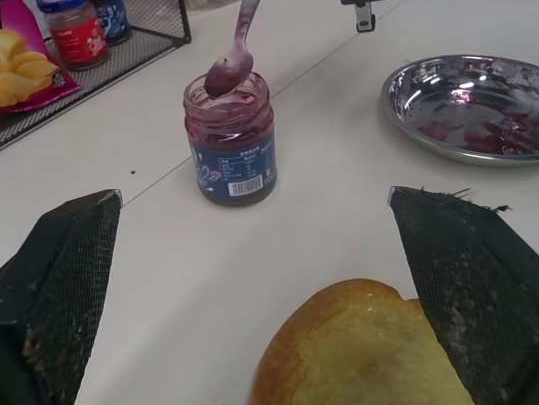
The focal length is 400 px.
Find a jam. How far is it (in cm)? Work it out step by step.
Location: (230, 127)
Edges: (189, 143), (274, 136)
Span in the image = sqrt((274 - 189)^2 + (143 - 136)^2) = 85 px
Actual span ≈ 5.4 cm
Depth = focal length * actual span / span in the image = 400 * 5.4 / 85 = 25.4 cm
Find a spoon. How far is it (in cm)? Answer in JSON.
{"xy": [232, 69], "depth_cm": 23.7}
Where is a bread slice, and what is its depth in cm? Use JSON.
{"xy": [358, 345], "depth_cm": 17.9}
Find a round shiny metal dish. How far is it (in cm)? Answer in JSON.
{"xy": [469, 107], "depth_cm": 31.7}
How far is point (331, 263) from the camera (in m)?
0.237
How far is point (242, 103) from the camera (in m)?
0.237
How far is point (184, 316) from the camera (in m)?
0.224
